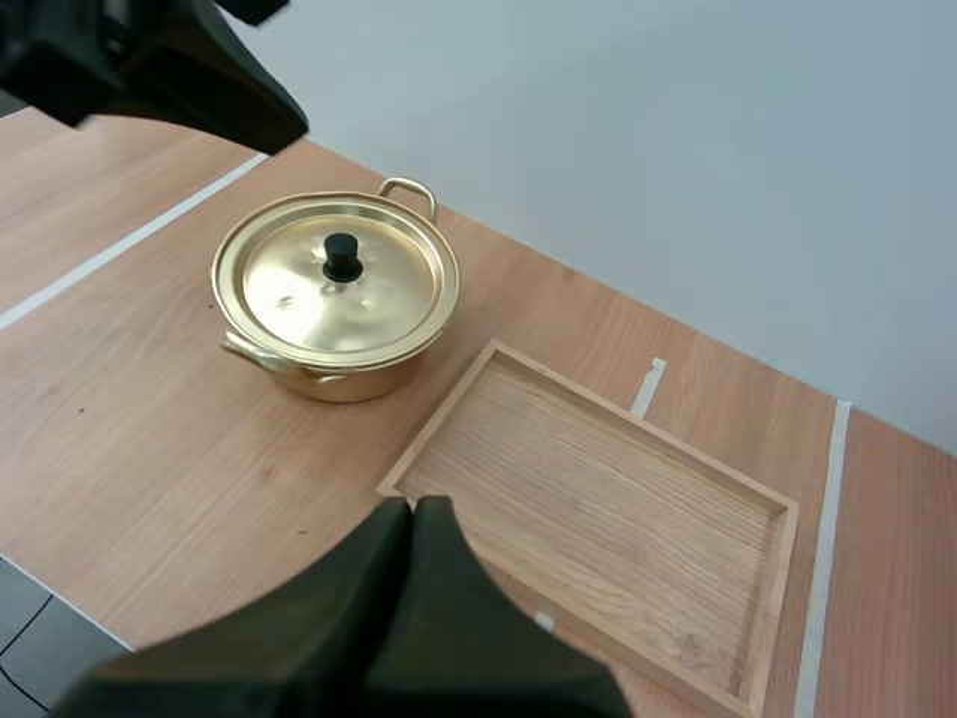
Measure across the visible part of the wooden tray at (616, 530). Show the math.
Real size ~ 25.9 cm
Edges: (422, 430), (777, 622)
Size in pixels = sqrt((777 - 422)**2 + (622 - 430)**2) = 404 px
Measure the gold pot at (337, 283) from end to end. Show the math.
Real size ~ 16.1 cm
Edges: (227, 316), (458, 275)
Size in pixels = sqrt((458 - 227)**2 + (316 - 275)**2) = 235 px
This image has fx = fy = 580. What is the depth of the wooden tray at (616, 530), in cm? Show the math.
Distance = focal length * real size / size in pixels = 580 * 25.9 / 404 = 37.2 cm
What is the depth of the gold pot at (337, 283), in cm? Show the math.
Distance = focal length * real size / size in pixels = 580 * 16.1 / 235 = 39.7 cm
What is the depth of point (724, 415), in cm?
49.0
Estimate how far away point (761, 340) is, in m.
0.521
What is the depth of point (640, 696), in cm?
34.6
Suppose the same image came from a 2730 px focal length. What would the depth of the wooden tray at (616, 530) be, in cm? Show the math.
Distance = focal length * real size / size in pixels = 2730 * 25.9 / 404 = 175.0 cm
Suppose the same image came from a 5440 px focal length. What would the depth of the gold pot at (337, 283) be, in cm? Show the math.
Distance = focal length * real size / size in pixels = 5440 * 16.1 / 235 = 372.7 cm
